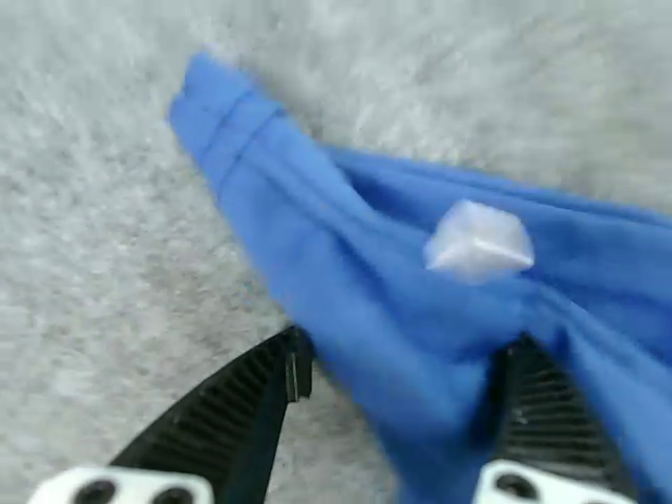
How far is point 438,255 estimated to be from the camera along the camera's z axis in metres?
0.102

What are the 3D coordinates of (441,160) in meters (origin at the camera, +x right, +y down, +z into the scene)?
(0.025, -0.019, 0.104)

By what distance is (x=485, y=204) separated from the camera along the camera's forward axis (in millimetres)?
103

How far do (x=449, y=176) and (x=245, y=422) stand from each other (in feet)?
0.213

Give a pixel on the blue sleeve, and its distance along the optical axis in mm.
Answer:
[347,263], 105 mm

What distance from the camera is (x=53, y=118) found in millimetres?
100

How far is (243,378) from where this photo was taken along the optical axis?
102 mm

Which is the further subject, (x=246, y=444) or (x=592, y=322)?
(x=592, y=322)

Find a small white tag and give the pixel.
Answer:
[479,240]

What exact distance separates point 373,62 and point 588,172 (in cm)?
5.3

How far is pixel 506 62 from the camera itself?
9.9 cm

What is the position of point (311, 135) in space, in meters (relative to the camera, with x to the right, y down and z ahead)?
(-0.003, -0.024, 0.101)

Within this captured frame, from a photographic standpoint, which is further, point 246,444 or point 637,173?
point 637,173

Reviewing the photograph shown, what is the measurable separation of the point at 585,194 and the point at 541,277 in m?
0.021

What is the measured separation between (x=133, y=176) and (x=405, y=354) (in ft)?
0.236

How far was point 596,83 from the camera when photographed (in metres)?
0.100

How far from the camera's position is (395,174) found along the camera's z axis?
0.332ft

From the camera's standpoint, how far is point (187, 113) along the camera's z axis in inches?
3.90
